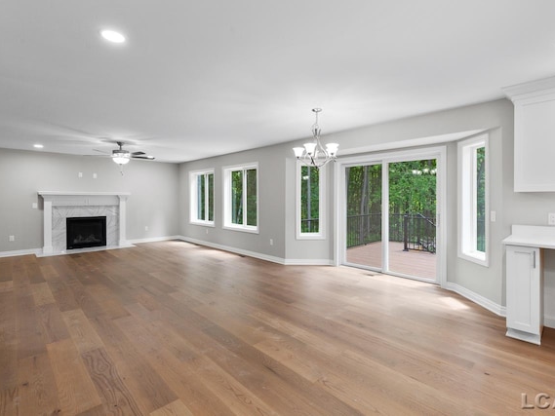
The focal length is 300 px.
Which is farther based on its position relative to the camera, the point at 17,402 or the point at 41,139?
the point at 41,139

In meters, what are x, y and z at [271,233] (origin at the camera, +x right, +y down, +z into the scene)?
(-0.13, 0.54, 6.37)

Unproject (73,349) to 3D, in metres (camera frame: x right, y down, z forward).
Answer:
(-1.79, 1.24, 2.63)

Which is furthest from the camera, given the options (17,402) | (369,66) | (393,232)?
(393,232)

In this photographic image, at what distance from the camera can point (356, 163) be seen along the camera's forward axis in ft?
18.1

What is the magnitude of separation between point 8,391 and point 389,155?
5.23 meters

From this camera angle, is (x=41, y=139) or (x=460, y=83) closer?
(x=460, y=83)

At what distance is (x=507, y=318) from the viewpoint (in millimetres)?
2874

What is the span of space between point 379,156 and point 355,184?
717mm

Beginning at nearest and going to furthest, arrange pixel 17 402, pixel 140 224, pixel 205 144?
pixel 17 402 → pixel 205 144 → pixel 140 224

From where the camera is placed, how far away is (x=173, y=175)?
31.1ft

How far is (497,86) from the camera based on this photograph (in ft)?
9.93

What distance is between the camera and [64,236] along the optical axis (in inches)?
292

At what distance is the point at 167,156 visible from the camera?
7949 mm

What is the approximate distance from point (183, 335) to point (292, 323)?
1094 millimetres

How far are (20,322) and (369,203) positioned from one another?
5113mm

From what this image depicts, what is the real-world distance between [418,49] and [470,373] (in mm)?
2516

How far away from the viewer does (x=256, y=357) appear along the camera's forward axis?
8.21ft

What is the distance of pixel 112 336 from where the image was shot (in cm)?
287

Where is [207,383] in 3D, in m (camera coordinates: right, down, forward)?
(-0.50, 1.26, 2.15)

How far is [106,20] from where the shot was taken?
6.41 feet

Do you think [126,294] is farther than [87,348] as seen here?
Yes

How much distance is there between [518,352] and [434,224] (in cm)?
237
